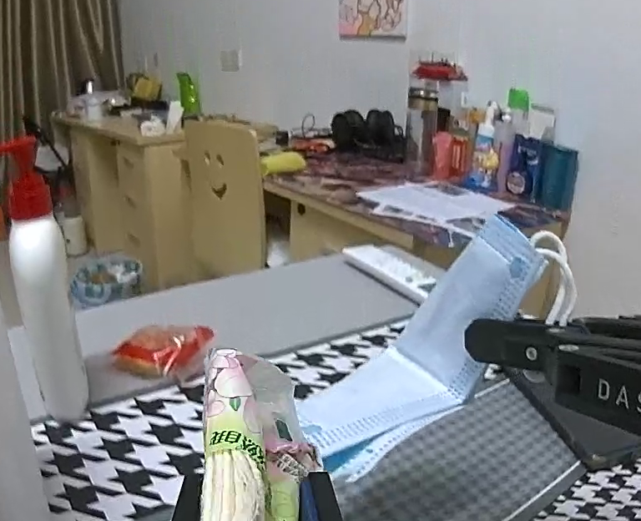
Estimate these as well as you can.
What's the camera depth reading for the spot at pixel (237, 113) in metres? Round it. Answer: 2.28 m
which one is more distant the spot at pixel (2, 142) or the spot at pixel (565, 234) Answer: The spot at pixel (2, 142)
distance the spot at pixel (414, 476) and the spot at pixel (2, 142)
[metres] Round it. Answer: 3.72 m
